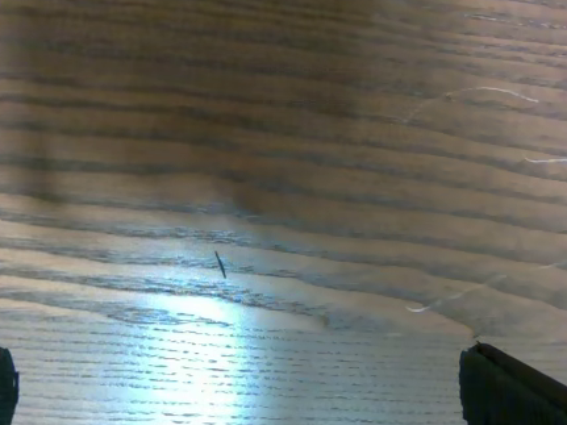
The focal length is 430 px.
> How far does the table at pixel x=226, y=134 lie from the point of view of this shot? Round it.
It's roughly 15 cm from the lens.
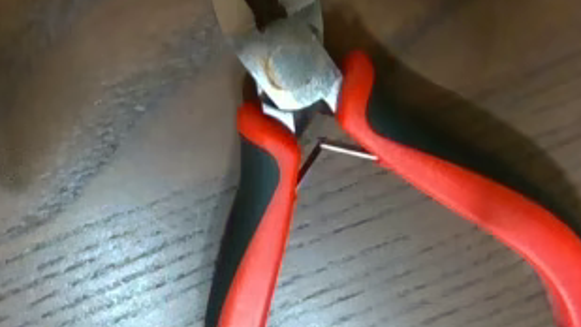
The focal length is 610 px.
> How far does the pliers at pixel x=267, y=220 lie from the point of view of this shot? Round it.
It's roughly 11 cm from the lens.
